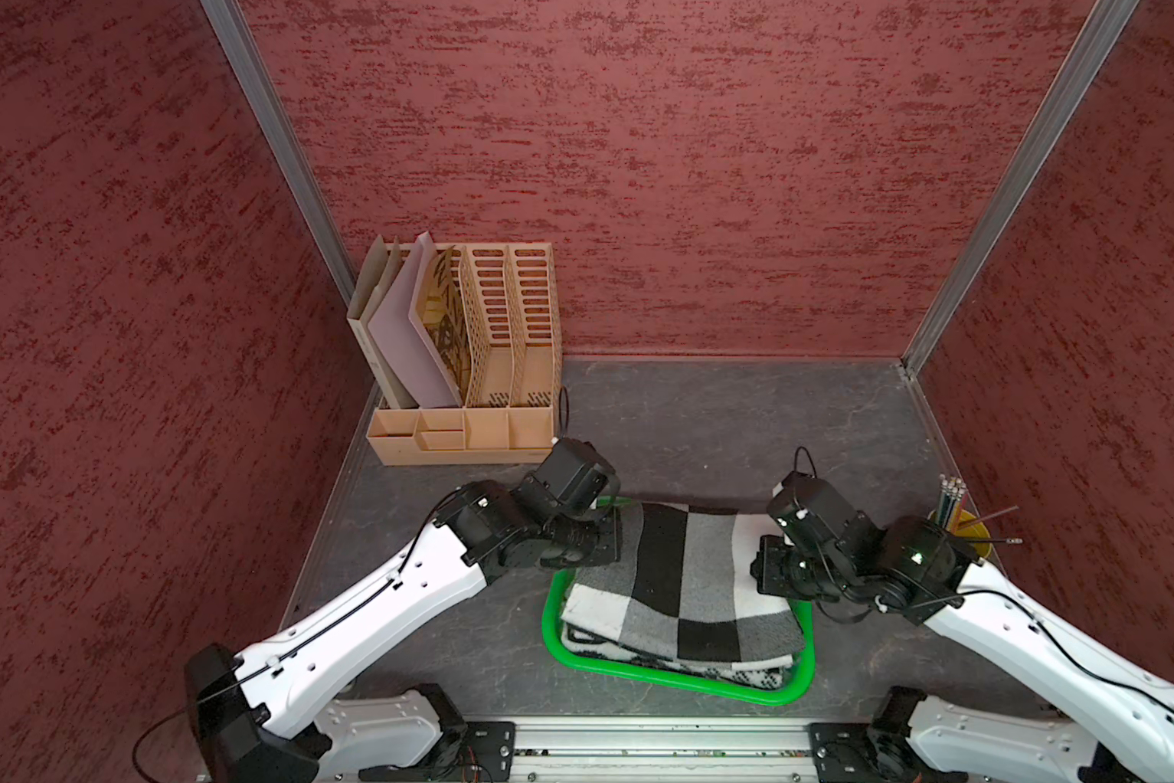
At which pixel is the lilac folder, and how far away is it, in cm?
(413, 366), 97.0 cm
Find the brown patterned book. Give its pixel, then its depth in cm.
(442, 306), 102.6 cm
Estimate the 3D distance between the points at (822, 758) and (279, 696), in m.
0.676
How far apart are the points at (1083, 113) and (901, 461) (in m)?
0.611
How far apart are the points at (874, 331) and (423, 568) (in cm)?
108.6
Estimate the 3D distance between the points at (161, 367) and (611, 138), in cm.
69.7
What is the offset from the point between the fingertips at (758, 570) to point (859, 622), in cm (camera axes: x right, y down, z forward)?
7.1, 1.2, -14.8
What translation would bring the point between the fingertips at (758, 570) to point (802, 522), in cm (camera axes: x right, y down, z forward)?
-0.3, -10.2, -19.0
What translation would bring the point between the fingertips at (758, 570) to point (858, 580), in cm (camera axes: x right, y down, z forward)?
3.6, -5.6, -22.6
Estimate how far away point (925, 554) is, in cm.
47.8
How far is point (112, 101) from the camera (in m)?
0.605
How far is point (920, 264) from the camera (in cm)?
108.7
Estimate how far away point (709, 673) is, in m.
0.752
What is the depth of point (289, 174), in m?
0.913
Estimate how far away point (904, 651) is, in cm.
84.9
